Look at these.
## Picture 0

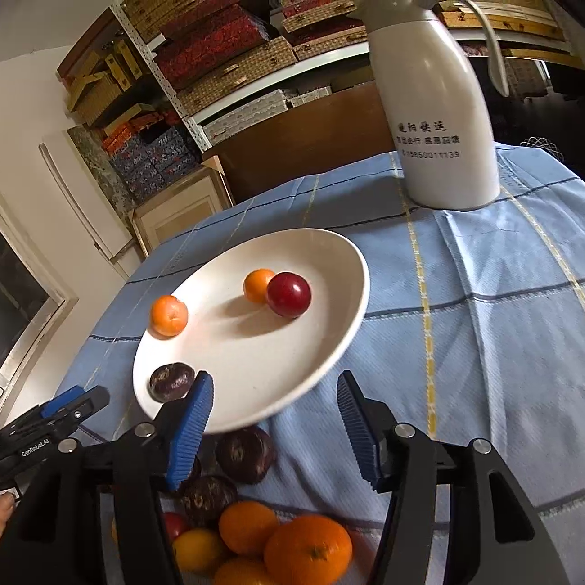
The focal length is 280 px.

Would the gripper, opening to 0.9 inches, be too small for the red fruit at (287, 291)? Yep.
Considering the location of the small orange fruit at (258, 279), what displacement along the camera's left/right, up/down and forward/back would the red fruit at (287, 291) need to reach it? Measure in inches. Left 1.1 inches, up 0.6 inches, forward 1.5 inches.
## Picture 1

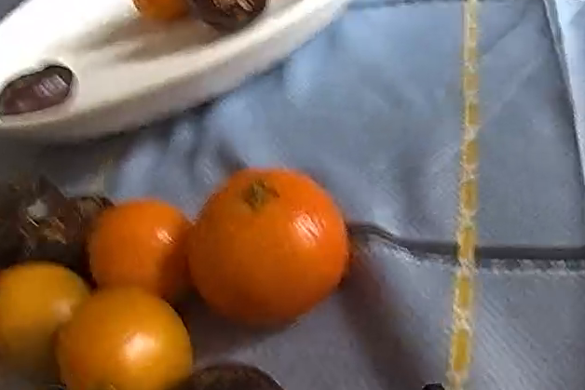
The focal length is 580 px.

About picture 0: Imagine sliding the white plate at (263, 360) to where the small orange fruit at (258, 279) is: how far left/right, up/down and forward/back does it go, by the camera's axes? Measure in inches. Left 0.3 inches, up 2.9 inches, forward 1.6 inches.
